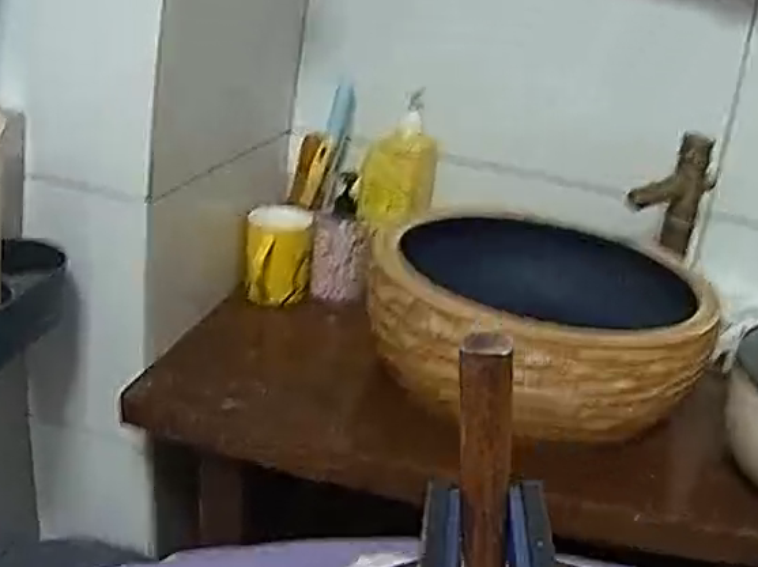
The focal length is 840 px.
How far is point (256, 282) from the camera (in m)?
1.018
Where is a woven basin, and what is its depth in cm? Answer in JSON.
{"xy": [598, 335], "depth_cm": 74.3}
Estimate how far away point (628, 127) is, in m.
1.080
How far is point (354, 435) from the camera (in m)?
0.788
